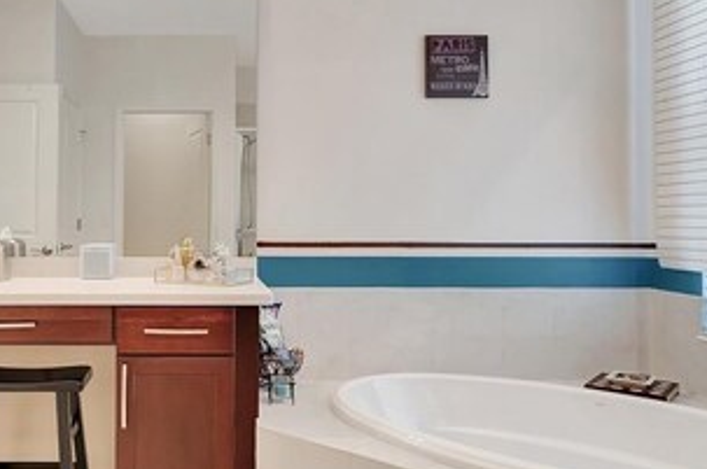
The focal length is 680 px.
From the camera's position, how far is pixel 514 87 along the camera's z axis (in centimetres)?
282

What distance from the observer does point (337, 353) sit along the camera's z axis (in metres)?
2.70

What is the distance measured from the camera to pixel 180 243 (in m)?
2.51

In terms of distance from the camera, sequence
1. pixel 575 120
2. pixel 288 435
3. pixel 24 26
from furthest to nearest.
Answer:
pixel 575 120 → pixel 24 26 → pixel 288 435

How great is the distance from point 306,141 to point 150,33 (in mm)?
729

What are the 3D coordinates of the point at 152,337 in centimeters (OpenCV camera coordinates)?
(-62, 32, 202)

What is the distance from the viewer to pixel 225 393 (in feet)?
6.78

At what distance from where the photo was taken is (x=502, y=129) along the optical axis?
9.24 feet

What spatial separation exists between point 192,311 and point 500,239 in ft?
4.31

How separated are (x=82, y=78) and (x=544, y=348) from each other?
2.06m

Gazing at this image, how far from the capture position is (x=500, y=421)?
2.61 meters

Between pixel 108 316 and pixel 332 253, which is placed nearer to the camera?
pixel 108 316

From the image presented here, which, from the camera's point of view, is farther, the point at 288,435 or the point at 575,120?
the point at 575,120

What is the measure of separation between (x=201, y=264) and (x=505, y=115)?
1.31 m

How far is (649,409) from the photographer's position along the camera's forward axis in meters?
2.45

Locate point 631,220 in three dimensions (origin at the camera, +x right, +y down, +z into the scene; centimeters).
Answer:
(102, -6, 293)

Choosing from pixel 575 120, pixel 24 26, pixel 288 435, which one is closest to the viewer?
pixel 288 435

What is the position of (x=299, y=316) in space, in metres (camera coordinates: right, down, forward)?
(-0.22, 0.31, 2.66)

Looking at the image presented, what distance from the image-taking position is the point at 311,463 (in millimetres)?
1926

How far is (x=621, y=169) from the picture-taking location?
2916 mm

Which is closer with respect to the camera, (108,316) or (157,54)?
(108,316)

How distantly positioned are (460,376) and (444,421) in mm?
169

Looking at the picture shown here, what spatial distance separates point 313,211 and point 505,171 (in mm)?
754
